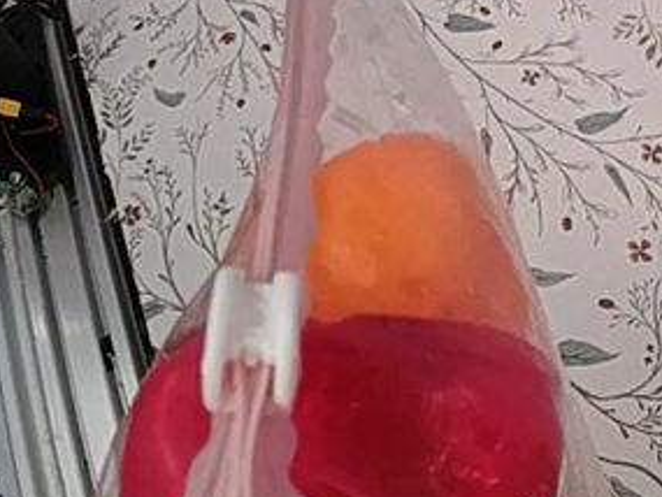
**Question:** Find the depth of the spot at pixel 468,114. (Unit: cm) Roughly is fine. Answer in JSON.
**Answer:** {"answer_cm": 46}

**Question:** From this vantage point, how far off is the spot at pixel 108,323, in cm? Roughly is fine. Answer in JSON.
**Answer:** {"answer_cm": 45}

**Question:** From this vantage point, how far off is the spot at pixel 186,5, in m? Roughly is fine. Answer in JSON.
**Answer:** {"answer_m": 0.56}

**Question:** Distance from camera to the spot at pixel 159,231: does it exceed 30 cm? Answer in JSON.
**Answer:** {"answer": true}

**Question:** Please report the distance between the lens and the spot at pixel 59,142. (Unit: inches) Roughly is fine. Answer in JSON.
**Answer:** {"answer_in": 20}

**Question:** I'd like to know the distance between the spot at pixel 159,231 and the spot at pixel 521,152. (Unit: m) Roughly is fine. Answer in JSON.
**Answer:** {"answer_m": 0.22}

